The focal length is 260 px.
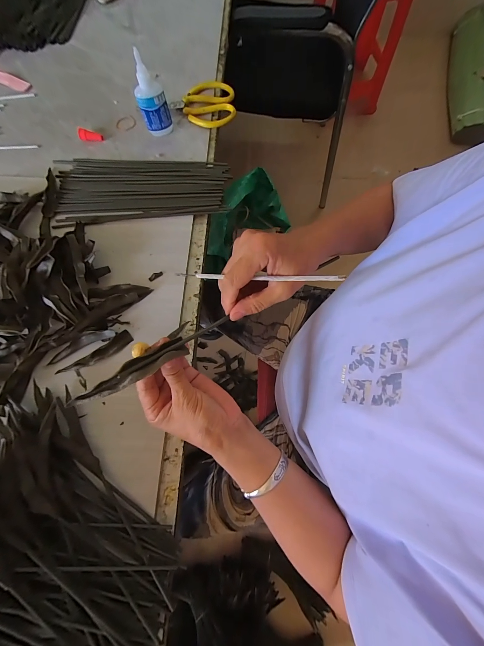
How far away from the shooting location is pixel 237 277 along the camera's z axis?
0.238m

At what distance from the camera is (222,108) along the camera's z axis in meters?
0.504

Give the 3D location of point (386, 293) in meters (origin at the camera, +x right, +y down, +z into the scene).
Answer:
(0.138, -0.028, 0.245)

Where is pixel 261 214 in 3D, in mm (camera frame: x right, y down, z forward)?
(65, -363, 860)

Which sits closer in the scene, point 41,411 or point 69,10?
point 41,411

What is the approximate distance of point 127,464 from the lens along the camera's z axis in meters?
0.334

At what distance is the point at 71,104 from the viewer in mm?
526

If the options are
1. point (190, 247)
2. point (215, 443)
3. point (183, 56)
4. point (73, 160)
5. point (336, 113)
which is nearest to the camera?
point (215, 443)

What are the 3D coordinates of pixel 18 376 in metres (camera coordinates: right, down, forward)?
(-0.309, 0.073, 0.356)

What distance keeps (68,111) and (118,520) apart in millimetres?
725

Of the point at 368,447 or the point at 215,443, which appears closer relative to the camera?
the point at 368,447

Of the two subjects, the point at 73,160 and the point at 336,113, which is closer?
the point at 73,160

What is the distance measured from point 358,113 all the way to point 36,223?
1.723m

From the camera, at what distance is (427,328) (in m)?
0.193

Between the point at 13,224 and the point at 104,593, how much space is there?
52.5 centimetres

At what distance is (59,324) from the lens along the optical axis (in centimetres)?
38.9

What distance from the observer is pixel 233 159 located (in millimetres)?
1415

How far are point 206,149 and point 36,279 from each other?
36.3 centimetres

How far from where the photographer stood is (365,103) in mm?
1362

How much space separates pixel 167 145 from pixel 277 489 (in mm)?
587

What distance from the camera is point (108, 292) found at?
1.269ft

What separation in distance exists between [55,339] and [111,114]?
468 millimetres

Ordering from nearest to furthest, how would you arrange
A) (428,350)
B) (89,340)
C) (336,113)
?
(428,350) < (89,340) < (336,113)
